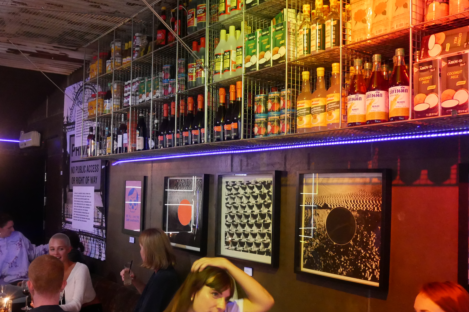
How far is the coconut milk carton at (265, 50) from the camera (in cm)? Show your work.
Edge pixels: (264, 28), (264, 67)
True size ≈ 19.6 cm
Size in pixels = 67 − 28 = 39 px
Focal length ≈ 480 px
Depth = focal length × true size ÷ size in pixels = 480 × 19.6 ÷ 39 = 241.2 cm
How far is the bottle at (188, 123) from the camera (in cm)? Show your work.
Edge pixels: (190, 96), (186, 145)
True size ≈ 30.2 cm
Size in pixels = √((190 − 186)² + (145 − 96)²) = 49 px
Depth = focal length × true size ÷ size in pixels = 480 × 30.2 ÷ 49 = 295.8 cm
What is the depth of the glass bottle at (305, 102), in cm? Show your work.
Edge pixels: (304, 71), (303, 132)
True size ≈ 27.9 cm
Size in pixels = √((304 − 303)² + (132 − 71)²) = 61 px
Depth = focal length × true size ÷ size in pixels = 480 × 27.9 ÷ 61 = 219.5 cm
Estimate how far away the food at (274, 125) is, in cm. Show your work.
Edge pixels: (274, 112), (273, 135)
True size ≈ 11.4 cm
Size in pixels = √((274 − 273)² + (135 − 112)²) = 23 px
Depth = focal length × true size ÷ size in pixels = 480 × 11.4 ÷ 23 = 237.9 cm
